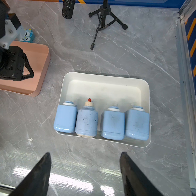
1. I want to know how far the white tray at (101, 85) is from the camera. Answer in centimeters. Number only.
39
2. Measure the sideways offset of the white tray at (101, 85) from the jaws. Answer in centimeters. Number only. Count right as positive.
5
